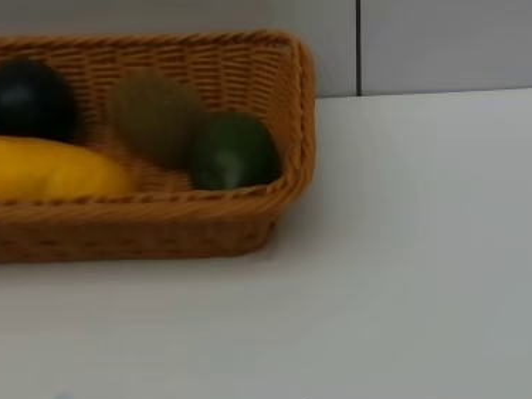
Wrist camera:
Between the dark mangosteen and the white table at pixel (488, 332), which is nearer the lens?
The white table is nearer the lens.
The green lime — how wide is it in reality?
Something like 5.2 centimeters.
what is distance between the green lime at pixel (234, 149) and the brown kiwi at pixel (155, 111)
Roughly 8.3 centimeters in a straight line.
Estimate the distance from the camera to the green lime.
Estimated at 49.8 centimeters.
What depth would a depth sensor at the camera report for the yellow mango?
Roughly 48.8 centimeters from the viewpoint.
